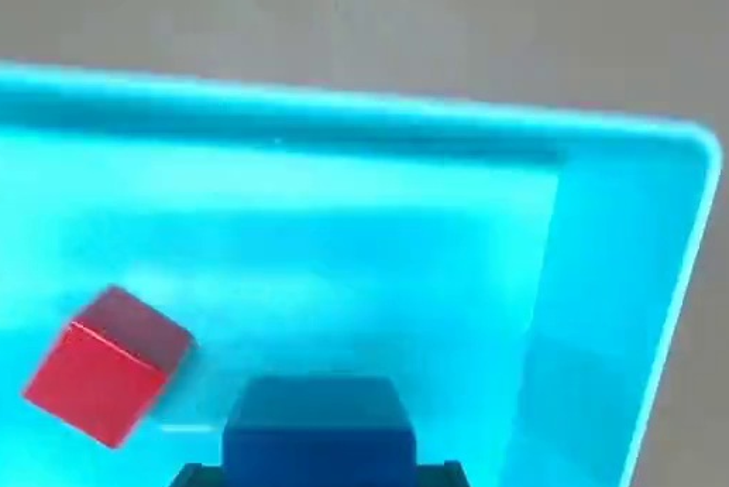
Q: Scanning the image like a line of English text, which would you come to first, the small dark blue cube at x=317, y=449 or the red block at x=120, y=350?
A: the red block
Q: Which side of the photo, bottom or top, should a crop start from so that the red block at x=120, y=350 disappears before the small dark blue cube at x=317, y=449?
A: top
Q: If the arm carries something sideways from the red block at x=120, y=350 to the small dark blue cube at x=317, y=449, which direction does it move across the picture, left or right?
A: right
